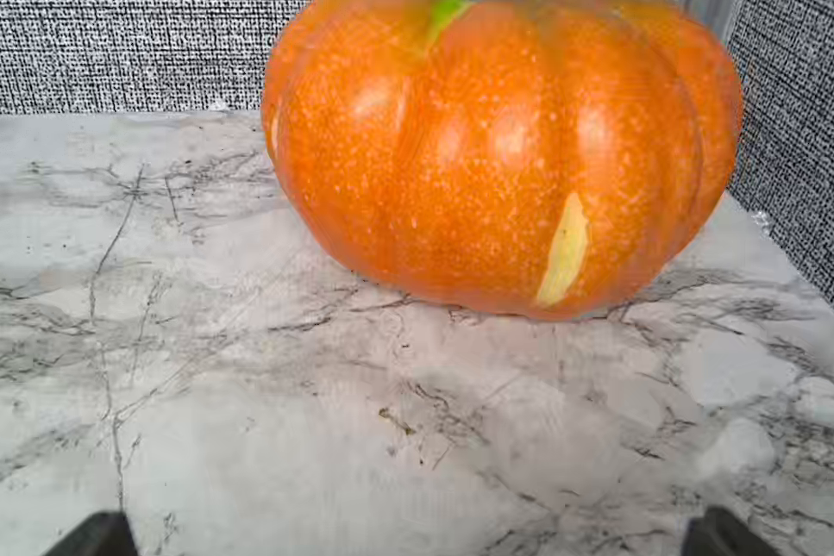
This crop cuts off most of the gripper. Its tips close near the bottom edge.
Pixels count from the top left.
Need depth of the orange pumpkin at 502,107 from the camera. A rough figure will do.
203 mm.
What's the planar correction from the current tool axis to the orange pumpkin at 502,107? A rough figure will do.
Right by 30 mm / up by 31 mm.
